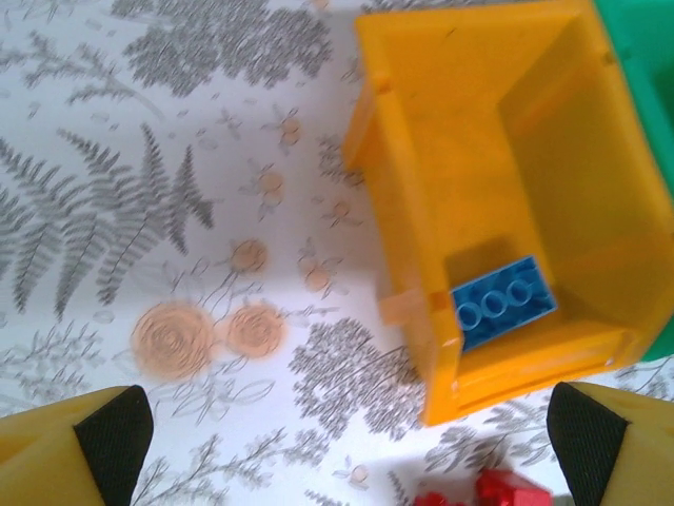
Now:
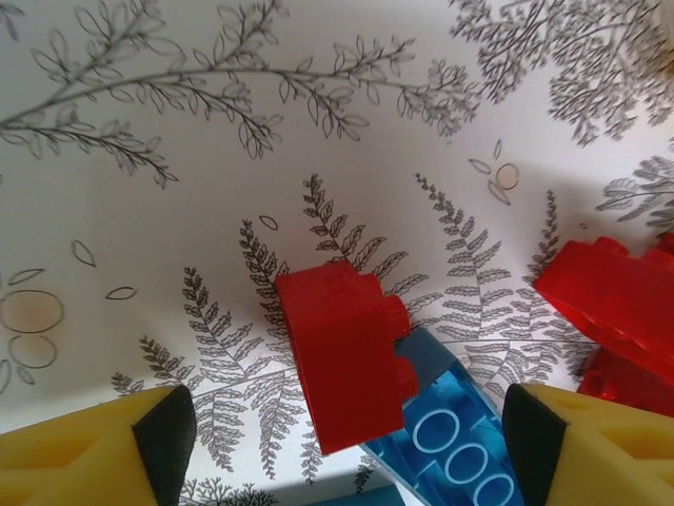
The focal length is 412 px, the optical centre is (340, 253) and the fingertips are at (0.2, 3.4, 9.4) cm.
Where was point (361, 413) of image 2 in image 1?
out of view
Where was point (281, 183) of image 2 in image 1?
out of view
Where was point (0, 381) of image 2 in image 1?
out of view
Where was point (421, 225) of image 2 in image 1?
out of view
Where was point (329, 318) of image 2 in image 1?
out of view
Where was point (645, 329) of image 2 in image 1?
out of view
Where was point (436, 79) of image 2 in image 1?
[300, 441]
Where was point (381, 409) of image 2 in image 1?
out of view
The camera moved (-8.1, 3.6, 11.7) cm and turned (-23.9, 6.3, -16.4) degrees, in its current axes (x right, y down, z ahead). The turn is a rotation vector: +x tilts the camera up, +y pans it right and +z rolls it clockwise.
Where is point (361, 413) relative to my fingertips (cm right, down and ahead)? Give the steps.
Match in image 1: out of view, so can't triangulate
Depth ≈ 8.5 cm
Right of the camera = (x - centre x) · depth / focal length = (361 - 340) · 8.5 / 412 = 0.4 cm
Down from the camera = (y - centre y) · depth / focal length = (413 - 253) · 8.5 / 412 = 3.3 cm
Offset = (right, down, depth) - fingertips = (0.4, 3.3, 8.5) - (0.2, 3.4, 9.4) = (0.2, -0.1, -0.9) cm
Is that point where the fingertips would close? yes
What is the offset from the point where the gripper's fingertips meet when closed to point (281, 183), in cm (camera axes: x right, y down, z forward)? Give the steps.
Match in image 1: out of view, so can't triangulate
Depth ≈ 10.1 cm
Right of the camera = (x - centre x) · depth / focal length = (281 - 340) · 10.1 / 412 = -1.4 cm
Down from the camera = (y - centre y) · depth / focal length = (183 - 253) · 10.1 / 412 = -1.7 cm
Offset = (right, down, depth) - fingertips = (-1.4, -1.7, 10.1) - (0.2, 3.4, 9.4) = (-1.6, -5.1, 0.7) cm
Is that point where the fingertips would close? no
